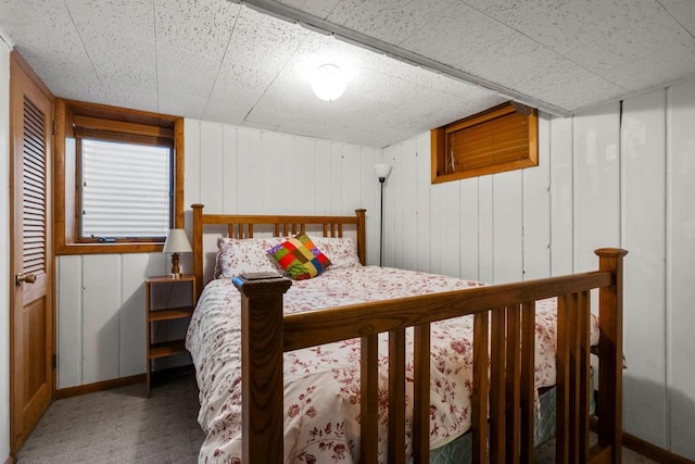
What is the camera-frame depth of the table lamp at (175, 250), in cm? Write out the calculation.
Opposite edges: (167, 233), (181, 274)
True span across the view ≈ 33.1 cm
Span in pixels = √((181 - 167)² + (274 - 233)²) = 43 px
Focal length ≈ 330 px
Distance from the camera = focal length · true span / span in pixels = 330 · 33.1 / 43 = 254.0 cm
